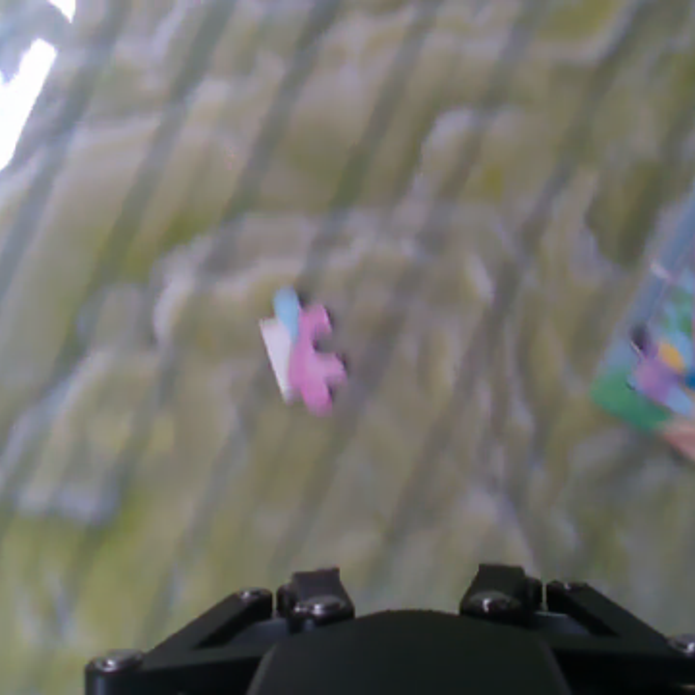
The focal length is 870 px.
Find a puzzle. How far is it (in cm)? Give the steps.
Location: (311, 373)
Opposite edges: (285, 291), (323, 414)
Size in pixels = sqrt((323 - 285)**2 + (414 - 291)**2) = 129 px
True size ~ 5.6 cm
Distance = focal length * true size / size in pixels = 870 * 5.6 / 129 = 37.8 cm
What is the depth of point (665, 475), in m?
0.382
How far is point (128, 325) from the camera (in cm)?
38.1
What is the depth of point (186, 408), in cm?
38.2
